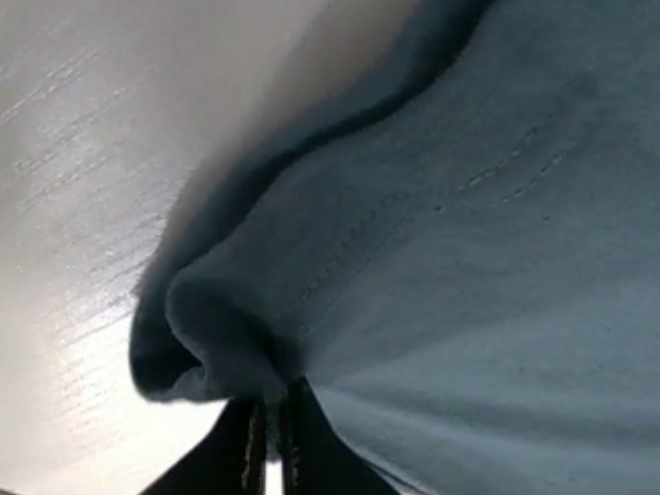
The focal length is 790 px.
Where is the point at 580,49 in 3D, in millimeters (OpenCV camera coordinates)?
(29, -23, 93)

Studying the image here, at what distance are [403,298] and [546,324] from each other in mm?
25

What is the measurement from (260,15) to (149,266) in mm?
50

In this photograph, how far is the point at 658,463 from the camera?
0.558ft

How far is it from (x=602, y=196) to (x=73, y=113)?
7.2cm

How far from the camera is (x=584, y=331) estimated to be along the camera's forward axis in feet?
0.433

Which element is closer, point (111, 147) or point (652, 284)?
point (111, 147)

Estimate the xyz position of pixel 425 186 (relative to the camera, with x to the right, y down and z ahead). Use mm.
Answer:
(13, -8, 109)

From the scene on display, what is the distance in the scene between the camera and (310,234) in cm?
11.6

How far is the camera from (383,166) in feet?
0.349

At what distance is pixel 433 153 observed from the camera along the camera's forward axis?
0.344 feet

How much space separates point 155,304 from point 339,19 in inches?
2.46

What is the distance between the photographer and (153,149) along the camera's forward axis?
0.336 ft

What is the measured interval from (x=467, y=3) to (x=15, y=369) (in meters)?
0.108

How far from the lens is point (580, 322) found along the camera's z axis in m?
0.130

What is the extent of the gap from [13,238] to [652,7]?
0.298 ft

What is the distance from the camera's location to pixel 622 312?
129 millimetres

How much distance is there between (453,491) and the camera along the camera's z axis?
18.3 centimetres

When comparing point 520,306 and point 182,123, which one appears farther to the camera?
point 520,306

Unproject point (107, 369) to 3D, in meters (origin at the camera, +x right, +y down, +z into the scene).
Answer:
(-0.043, 0.023, 0.147)
